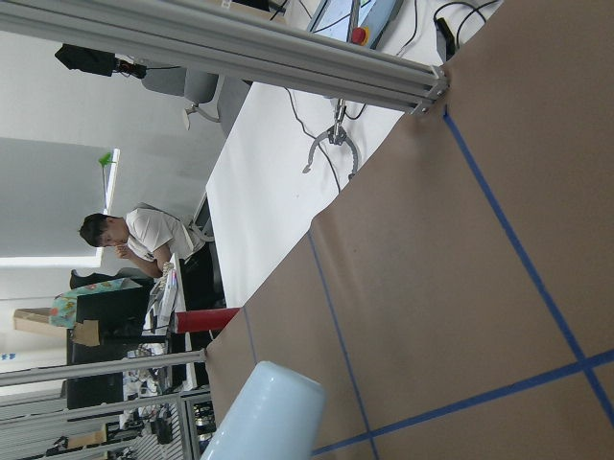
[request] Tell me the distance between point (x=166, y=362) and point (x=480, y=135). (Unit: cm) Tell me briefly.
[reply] Roughly 121.0 centimetres in a straight line.
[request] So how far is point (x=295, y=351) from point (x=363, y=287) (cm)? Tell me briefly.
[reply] Around 28.9 centimetres.
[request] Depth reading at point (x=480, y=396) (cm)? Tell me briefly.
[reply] Around 54.9 centimetres.
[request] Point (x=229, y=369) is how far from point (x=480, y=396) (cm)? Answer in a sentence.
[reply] They're about 90.1 centimetres apart.
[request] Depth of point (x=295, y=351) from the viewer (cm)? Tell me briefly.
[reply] Roughly 96.0 centimetres.
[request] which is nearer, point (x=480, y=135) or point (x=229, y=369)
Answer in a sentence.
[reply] Pretty sure it's point (x=480, y=135).
